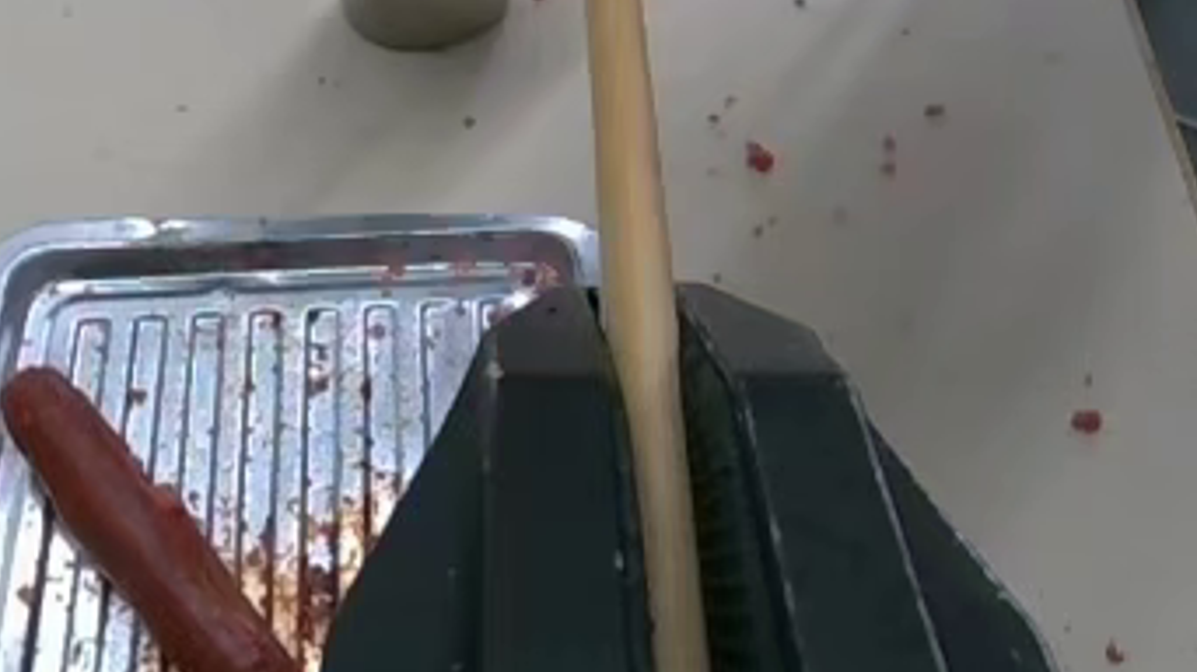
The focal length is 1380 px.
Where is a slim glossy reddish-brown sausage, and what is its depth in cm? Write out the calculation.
Location: (131, 523)
Edges: (117, 587), (197, 524)
Size in pixels = √((197 - 117)² + (587 - 524)²) = 102 px
True size ≈ 1.7 cm
Distance from the camera = focal length · true size / size in pixels = 1380 · 1.7 / 102 = 23.0 cm
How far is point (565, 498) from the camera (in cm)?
6.9
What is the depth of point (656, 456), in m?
0.081
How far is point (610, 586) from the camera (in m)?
0.065
